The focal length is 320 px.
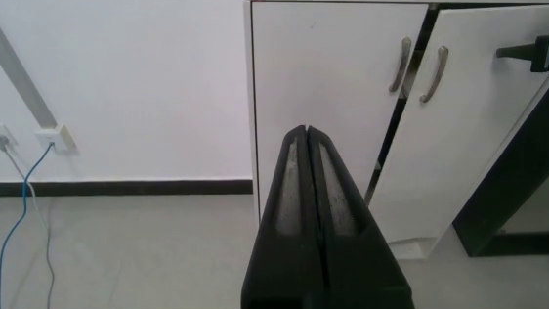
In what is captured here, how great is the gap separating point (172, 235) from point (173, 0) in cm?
76.7

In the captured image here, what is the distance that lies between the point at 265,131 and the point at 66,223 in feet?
3.114

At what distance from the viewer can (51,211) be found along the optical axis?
119.6 centimetres

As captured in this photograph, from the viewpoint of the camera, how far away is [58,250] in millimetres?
1105

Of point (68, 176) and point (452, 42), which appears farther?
point (68, 176)

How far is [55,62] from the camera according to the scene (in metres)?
0.862

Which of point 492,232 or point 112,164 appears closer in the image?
point 492,232

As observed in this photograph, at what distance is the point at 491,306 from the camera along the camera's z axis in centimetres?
101.5

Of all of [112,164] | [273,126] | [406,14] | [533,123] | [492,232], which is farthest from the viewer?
[112,164]

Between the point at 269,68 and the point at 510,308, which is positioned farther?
the point at 510,308

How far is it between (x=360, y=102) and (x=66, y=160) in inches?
40.64

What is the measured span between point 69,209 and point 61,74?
21.90 inches

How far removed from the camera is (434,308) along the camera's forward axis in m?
0.971

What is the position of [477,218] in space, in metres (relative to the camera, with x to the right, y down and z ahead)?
(0.666, 0.210, 1.040)

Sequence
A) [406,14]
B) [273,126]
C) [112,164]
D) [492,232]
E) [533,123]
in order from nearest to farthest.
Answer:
1. [406,14]
2. [273,126]
3. [533,123]
4. [492,232]
5. [112,164]

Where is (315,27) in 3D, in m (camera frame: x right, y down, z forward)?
(0.063, -0.196, 0.494)

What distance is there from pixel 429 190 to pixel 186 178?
82.8 centimetres

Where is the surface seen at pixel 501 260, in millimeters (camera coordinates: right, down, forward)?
(805, 376, 1118)

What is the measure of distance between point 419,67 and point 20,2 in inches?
35.40

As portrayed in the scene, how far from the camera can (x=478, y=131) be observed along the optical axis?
674mm

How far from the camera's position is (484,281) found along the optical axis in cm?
107.0

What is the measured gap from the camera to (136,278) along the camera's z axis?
105.0 centimetres

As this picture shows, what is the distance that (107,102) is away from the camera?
959 millimetres
